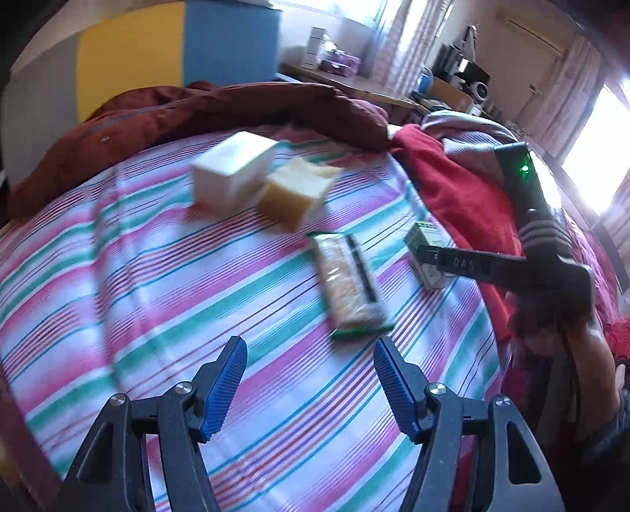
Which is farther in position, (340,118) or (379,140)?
(379,140)

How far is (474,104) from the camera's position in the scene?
4.467 feet

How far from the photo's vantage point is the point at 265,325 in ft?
0.589

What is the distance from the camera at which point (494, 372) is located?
0.634 ft

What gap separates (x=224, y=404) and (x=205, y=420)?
0.018m

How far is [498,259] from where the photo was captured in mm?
112

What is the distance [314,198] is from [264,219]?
0.057 m

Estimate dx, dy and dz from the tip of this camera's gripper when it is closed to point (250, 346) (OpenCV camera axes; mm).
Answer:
(-42, 17, 36)

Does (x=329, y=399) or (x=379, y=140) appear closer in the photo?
(x=329, y=399)

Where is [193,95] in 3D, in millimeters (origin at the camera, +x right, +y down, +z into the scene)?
(-229, -356, 339)

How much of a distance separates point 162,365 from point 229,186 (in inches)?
6.38

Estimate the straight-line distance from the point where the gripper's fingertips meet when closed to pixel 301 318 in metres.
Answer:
0.060

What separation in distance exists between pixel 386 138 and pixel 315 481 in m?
0.498

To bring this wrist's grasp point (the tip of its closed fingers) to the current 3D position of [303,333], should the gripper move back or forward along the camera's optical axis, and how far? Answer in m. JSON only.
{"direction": "forward", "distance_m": 0.052}

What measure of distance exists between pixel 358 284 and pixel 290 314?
0.062 m

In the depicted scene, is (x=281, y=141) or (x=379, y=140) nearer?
(x=281, y=141)

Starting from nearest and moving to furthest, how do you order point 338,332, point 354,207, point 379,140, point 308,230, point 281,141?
point 338,332, point 308,230, point 354,207, point 281,141, point 379,140

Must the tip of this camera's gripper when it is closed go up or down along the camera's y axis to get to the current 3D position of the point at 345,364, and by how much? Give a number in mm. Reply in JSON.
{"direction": "down", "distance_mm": 33}

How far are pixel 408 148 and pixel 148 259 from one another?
1.353 ft

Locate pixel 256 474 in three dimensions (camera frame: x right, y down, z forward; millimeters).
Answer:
(-34, 128, 114)

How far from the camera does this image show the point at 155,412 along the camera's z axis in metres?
0.061

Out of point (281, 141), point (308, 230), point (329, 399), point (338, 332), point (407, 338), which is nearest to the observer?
point (329, 399)

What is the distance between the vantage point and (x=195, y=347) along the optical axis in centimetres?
15.5

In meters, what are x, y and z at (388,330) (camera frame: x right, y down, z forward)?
(0.067, 0.047, 0.197)

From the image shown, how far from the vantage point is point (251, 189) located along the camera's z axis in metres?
0.251

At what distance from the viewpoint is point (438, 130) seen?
377 mm

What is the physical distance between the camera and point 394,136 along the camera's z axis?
0.392 meters
